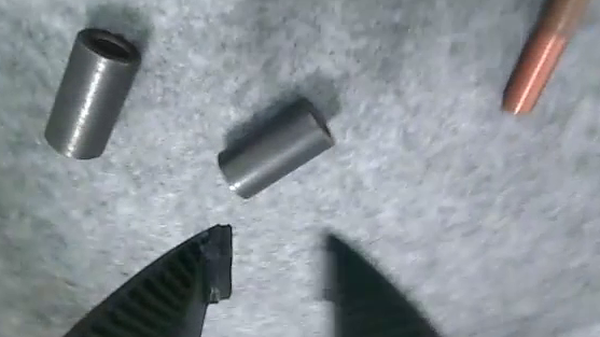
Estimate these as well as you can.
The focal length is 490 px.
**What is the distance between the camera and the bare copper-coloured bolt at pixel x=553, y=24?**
roughly 0.142 meters

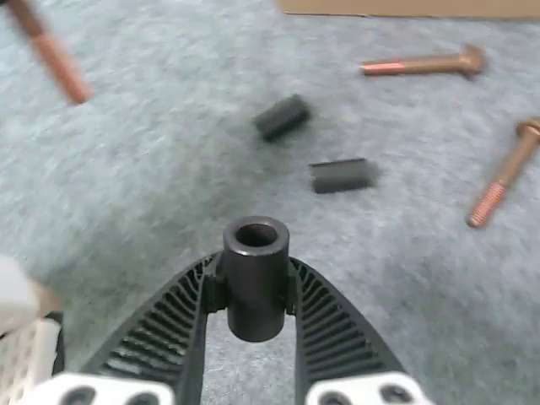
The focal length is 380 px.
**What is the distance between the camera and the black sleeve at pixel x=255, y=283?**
roughly 0.111 meters

